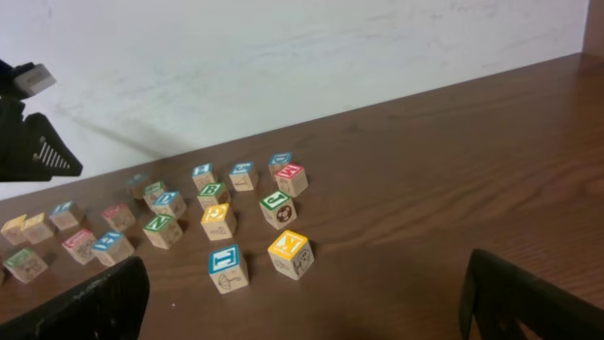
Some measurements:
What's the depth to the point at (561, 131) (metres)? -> About 0.404 metres.
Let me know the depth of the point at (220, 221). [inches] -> About 14.4 inches.
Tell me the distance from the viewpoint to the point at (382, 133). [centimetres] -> About 50.9 centimetres.
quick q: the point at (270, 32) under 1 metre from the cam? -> Yes.
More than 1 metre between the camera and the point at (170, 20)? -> No.
